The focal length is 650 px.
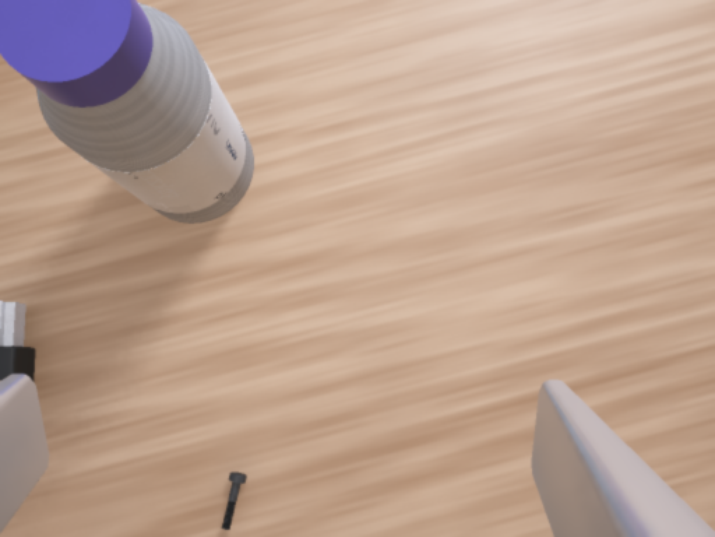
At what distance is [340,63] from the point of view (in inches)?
9.44

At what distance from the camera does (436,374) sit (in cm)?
22.0

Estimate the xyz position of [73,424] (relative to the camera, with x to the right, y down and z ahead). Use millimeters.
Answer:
(-97, 53, 222)

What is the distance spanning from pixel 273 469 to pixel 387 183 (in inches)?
4.14

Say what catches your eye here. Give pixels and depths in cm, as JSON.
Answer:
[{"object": "bolt", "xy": [232, 497], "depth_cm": 21.2}, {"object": "plug", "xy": [14, 341], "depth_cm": 21.8}, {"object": "bottle", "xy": [131, 101], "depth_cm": 15.2}]

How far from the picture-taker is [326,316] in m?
0.225

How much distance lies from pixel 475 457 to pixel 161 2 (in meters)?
0.201

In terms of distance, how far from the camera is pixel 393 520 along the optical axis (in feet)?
0.698

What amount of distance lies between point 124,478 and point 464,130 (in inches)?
6.59

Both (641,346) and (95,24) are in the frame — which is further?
(641,346)

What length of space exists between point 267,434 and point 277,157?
0.097m

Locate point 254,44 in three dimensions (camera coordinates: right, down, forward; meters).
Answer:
(-0.038, -0.083, 0.242)

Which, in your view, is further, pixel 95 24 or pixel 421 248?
pixel 421 248

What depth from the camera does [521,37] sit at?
0.783 feet

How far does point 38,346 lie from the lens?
0.227m

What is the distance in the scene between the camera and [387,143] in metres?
0.234

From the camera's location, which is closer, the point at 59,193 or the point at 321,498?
the point at 321,498

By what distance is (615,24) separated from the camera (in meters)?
0.238
